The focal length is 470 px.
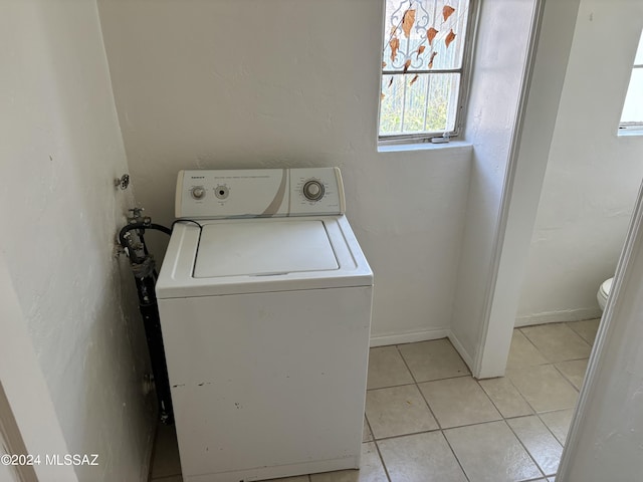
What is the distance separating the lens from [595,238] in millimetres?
2254

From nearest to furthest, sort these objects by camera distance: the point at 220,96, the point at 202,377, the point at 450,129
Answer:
the point at 202,377, the point at 220,96, the point at 450,129

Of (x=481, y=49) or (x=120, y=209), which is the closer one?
(x=120, y=209)

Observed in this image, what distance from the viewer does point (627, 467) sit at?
1.16 meters

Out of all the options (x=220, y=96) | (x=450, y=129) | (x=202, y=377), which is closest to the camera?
(x=202, y=377)

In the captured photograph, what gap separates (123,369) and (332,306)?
687 millimetres

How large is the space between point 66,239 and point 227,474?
0.94m

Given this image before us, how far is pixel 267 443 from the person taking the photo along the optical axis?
1.49 m

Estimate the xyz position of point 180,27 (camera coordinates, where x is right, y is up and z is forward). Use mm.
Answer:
(-456, 689, 1509)

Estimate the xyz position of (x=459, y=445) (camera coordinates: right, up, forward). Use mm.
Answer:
(505, -748, 1710)

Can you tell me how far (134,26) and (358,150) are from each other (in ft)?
2.85

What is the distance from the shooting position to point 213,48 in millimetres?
1553

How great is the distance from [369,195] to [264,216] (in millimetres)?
482

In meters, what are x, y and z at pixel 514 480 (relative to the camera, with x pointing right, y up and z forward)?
(0.65, -0.81, 1.58)

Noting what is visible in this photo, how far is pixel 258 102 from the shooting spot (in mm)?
1654

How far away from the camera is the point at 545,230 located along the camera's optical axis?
86.2 inches

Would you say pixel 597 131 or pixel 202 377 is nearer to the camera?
pixel 202 377

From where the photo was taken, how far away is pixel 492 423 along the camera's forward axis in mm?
1806

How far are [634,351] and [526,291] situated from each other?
4.08ft

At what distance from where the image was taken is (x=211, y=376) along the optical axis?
4.36ft

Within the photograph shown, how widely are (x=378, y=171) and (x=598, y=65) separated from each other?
0.98 metres

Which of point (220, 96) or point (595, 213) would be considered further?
point (595, 213)

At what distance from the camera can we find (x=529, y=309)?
2.37m
